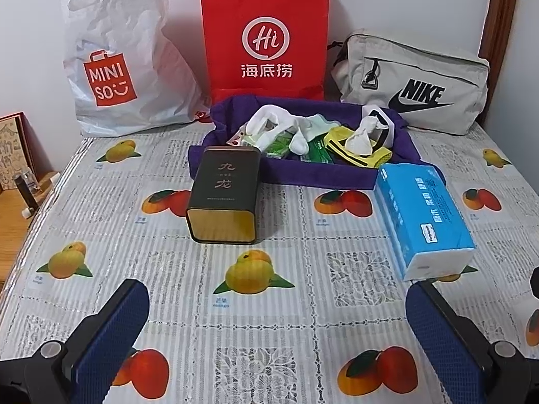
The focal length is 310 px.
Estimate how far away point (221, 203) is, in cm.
34.5
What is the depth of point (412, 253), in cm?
31.4
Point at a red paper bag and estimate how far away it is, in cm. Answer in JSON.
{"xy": [265, 39], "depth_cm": 52.1}
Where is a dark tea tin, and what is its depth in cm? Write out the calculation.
Position in the image: (227, 197)
Edge pixels: (191, 193), (257, 196)
Apparent size = sqrt((257 - 191)**2 + (196 - 193)**2) = 66 px
Actual size ~ 7.8 cm
Distance from the camera = focal length * actual size / apparent size = 310 * 7.8 / 66 = 36.6 cm
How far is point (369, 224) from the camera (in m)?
0.411
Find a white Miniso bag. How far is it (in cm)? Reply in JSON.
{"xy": [120, 54], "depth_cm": 42.3}
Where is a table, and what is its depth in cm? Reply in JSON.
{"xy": [263, 288], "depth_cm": 33.6}
